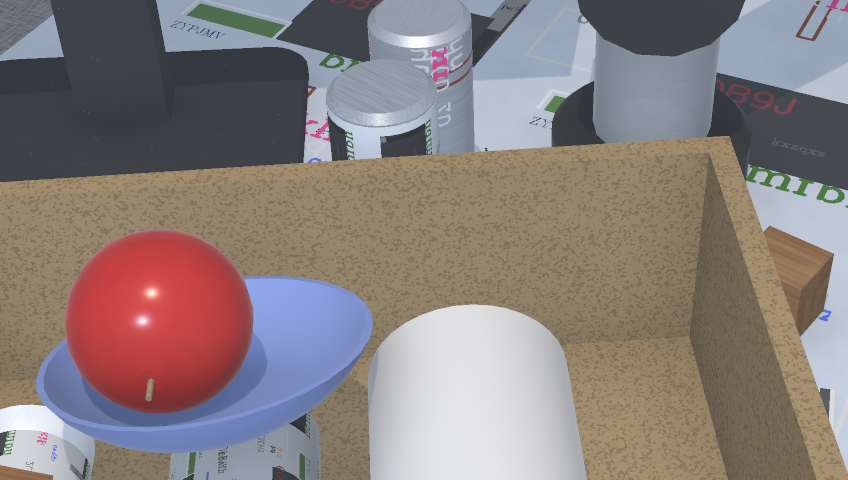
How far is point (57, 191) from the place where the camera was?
65.7 cm

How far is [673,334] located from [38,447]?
31.4 cm

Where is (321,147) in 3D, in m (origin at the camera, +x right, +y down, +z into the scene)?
(-0.062, -0.056, 0.876)

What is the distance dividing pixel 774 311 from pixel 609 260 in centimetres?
13.1

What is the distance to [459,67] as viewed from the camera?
28.99 inches

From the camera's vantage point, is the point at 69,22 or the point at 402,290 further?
the point at 69,22

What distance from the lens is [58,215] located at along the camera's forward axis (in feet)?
2.176

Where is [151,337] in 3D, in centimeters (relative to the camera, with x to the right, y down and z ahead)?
(-10.6, 3.8, 56.4)

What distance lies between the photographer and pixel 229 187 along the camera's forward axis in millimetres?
658

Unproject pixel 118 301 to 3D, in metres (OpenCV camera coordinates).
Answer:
(-0.119, 0.024, 0.565)

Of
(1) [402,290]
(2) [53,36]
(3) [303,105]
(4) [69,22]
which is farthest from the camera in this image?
(2) [53,36]

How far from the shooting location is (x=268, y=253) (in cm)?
68.4

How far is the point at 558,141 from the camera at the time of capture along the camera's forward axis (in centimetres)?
81.7

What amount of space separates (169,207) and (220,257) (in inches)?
3.21

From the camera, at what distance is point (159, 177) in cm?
66.1

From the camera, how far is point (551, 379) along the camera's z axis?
1.950 ft

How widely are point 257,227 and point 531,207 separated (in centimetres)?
12.8

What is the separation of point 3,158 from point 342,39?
23.7 centimetres

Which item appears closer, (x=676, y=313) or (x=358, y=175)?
(x=358, y=175)

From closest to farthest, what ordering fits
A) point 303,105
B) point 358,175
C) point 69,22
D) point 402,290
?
1. point 358,175
2. point 402,290
3. point 69,22
4. point 303,105

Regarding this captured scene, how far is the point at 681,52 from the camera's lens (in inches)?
28.91

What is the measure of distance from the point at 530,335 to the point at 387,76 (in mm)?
158

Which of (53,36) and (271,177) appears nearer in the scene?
(271,177)
